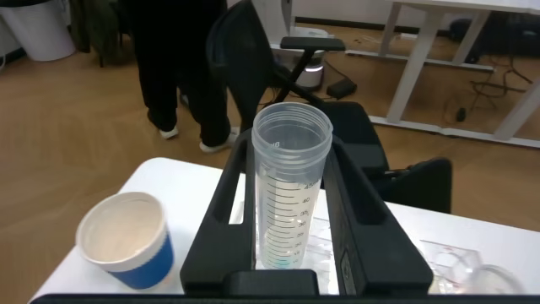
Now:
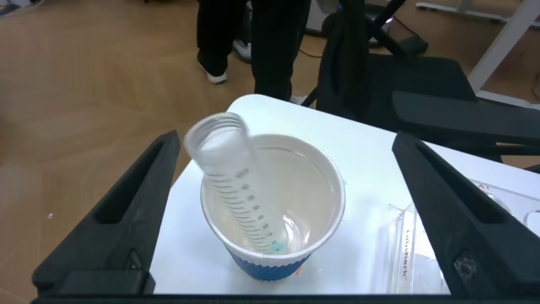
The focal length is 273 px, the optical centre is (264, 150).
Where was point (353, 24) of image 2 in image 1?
[237, 96]
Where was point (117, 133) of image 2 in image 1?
[72, 193]
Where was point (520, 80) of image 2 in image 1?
[432, 109]
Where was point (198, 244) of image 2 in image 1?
[96, 273]
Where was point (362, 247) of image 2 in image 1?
hidden
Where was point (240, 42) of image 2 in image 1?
[190, 97]
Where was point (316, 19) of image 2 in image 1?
hidden
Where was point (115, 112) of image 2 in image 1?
[69, 173]
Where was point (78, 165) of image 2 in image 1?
[29, 229]
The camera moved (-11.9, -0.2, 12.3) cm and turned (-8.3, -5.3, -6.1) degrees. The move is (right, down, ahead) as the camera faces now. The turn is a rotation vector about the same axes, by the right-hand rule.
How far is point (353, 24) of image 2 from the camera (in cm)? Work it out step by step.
Match in image 1: (237, 96)
Lens distortion: small
Without the rotation = (237, 96) rotated by (8.3, 5.3, 6.1) degrees = (270, 52)
Parallax in x = 270 − 353 = -83 px
Pixels from centre = 270 − 264 = 6 px
Depth = (focal length × move right − pixels from centre × move ahead) ÷ parallax = (273 × (-11.9) − 6 × 12.3) ÷ (-83) = (-3248.7 − 73.8) ÷ (-83) = -3322.5 ÷ (-83) = 40.0 cm
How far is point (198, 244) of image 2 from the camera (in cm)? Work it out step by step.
Match in image 1: (96, 273)
Lens distortion: small
Without the rotation = (96, 273) rotated by (8.3, 5.3, 6.1) degrees = (127, 208)
Parallax in x = 127 − 198 = -71 px
Pixels from centre = 127 − 264 = -137 px
Depth = (focal length × move right − pixels from centre × move ahead) ÷ parallax = (273 × (-11.9) − (-137) × 12.3) ÷ (-71) = (-3248.7 − (-1685.1)) ÷ (-71) = -1563.6 ÷ (-71) = 22.0 cm
